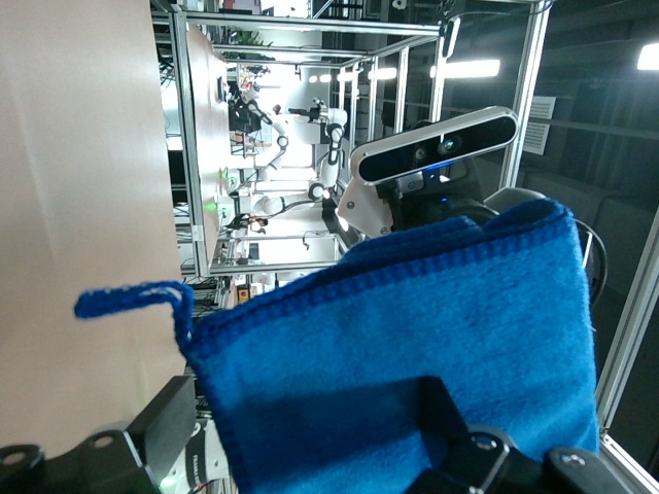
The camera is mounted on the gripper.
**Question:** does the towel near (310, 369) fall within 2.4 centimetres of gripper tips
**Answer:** no

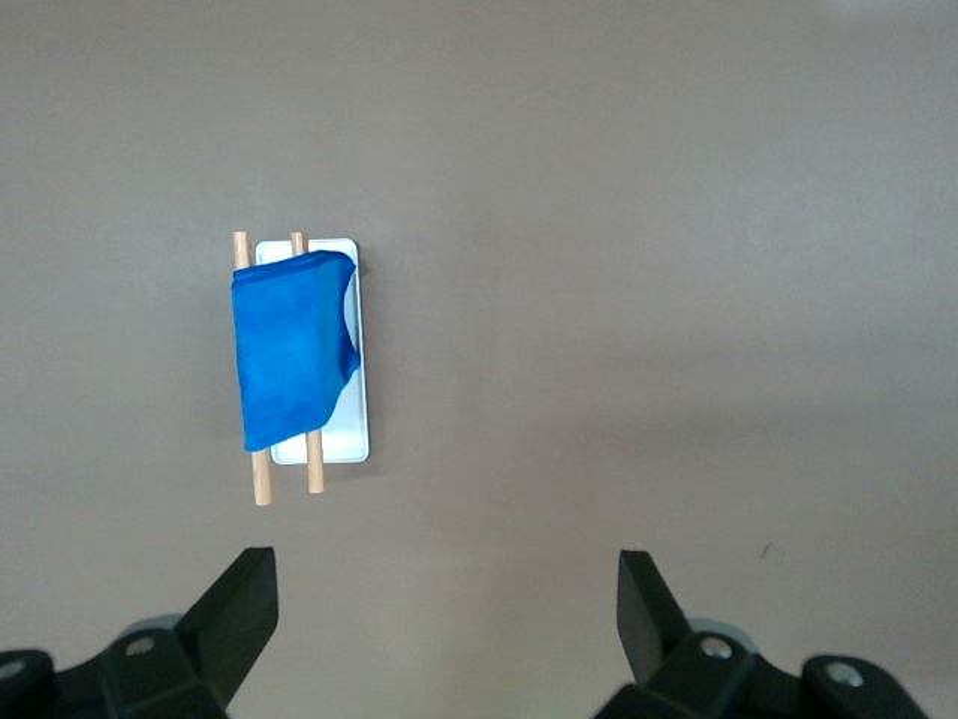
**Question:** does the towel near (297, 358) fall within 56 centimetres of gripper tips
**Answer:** yes

